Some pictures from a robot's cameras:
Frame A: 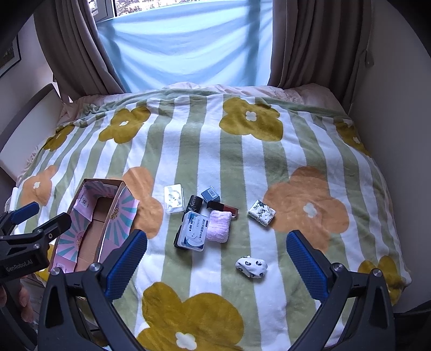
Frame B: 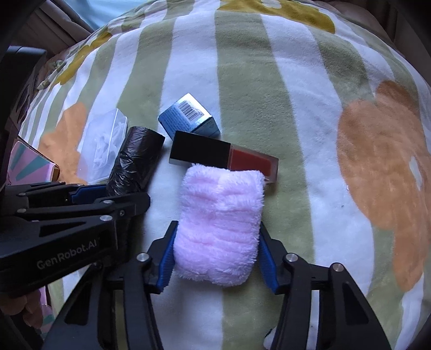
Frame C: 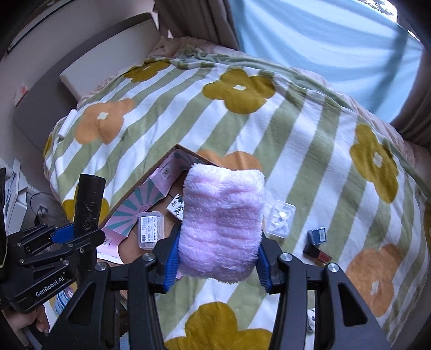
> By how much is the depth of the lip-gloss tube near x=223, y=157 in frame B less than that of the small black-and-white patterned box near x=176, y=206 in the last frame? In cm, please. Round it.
26
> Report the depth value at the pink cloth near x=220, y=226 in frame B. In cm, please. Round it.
9
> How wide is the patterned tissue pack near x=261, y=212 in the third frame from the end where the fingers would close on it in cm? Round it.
7
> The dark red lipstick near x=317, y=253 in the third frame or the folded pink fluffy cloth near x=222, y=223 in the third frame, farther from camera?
dark red lipstick
